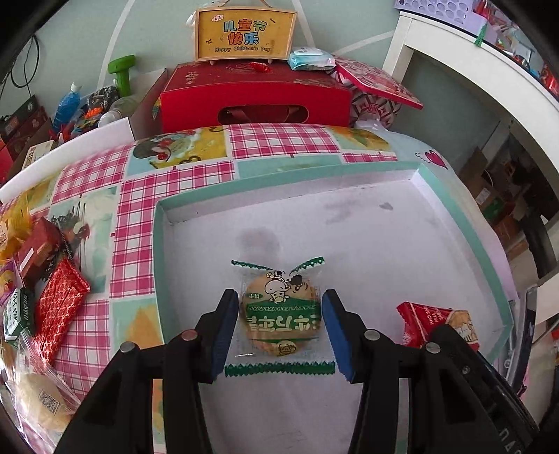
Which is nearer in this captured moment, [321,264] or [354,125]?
[321,264]

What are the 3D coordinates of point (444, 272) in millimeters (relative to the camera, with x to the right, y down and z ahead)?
(169, 33, 170)

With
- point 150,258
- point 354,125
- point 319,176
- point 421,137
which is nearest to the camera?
point 150,258

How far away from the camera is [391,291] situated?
0.16 m

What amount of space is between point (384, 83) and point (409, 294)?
0.44 m

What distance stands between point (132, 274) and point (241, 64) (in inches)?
17.29

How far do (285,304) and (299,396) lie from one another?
0.07 m

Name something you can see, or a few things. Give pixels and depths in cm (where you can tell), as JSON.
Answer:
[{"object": "red gift box", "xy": [254, 94], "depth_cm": 28.2}, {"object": "clear-wrapped cake", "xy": [38, 401]}, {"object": "yellow sign", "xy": [244, 33]}, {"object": "clear green-edged wrapper", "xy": [281, 320]}, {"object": "red foil packet", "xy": [59, 310]}]

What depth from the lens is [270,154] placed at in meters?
0.22

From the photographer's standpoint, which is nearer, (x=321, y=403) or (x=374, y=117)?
(x=321, y=403)

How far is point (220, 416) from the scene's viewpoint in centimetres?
10.1

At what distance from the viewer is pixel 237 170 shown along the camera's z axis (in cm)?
20.2

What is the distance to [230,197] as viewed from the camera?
0.565ft

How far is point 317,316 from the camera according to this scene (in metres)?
0.12

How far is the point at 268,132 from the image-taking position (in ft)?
0.77

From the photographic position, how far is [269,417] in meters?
0.10

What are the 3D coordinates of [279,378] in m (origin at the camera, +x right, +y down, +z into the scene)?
(0.001, 0.090, 0.120)

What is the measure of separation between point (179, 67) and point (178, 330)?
0.51 m
